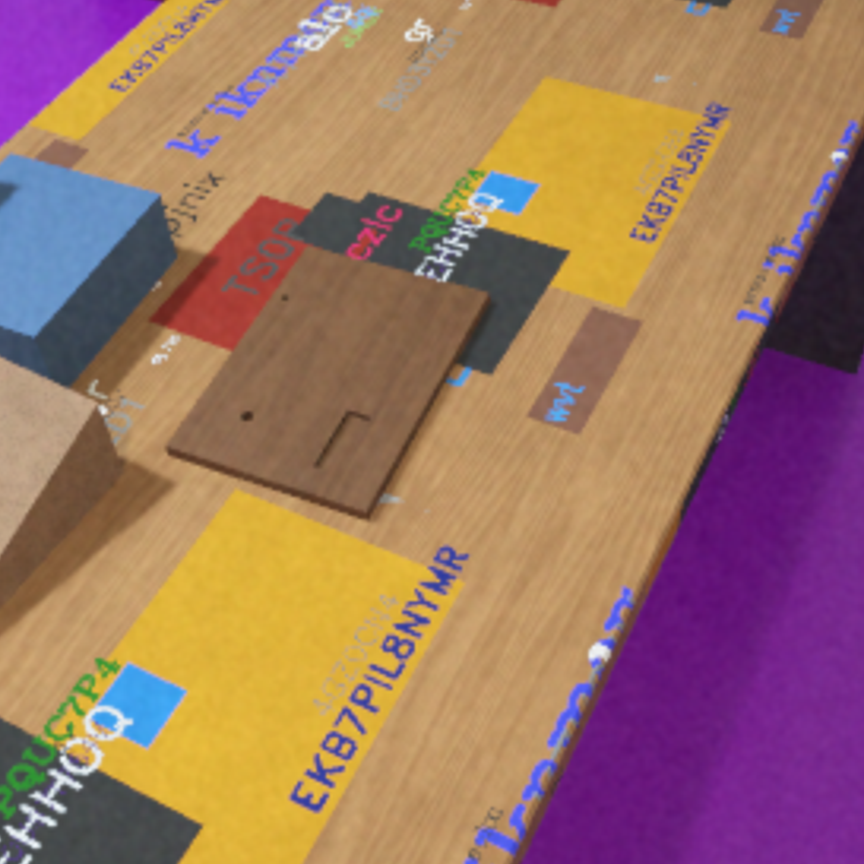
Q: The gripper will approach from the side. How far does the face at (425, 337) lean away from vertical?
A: about 90 deg
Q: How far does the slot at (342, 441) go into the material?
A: about 0.4 centimeters
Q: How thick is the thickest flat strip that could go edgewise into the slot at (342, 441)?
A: about 1.4 centimeters
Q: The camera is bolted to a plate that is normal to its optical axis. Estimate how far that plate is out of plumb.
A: about 50 deg
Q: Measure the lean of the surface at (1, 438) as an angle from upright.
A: about 72 deg
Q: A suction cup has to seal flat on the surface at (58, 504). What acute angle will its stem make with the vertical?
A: about 90 deg
